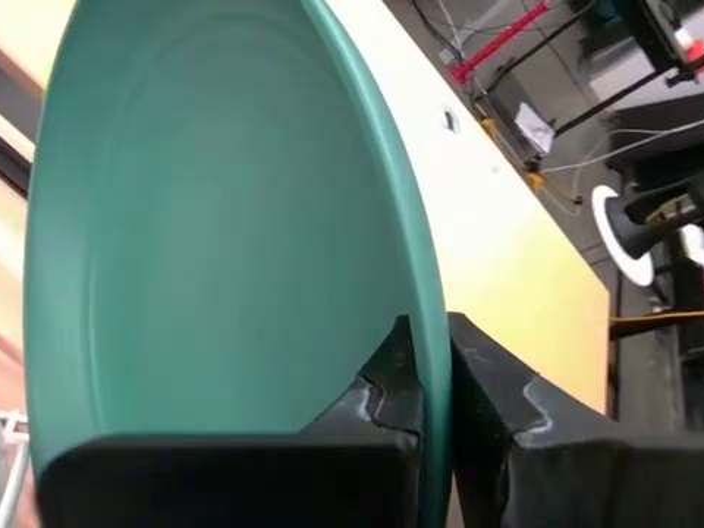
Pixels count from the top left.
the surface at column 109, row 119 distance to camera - 7.6 inches
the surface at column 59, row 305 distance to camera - 8.0 inches
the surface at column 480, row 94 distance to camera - 117.1 inches
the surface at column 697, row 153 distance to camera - 134.1 inches
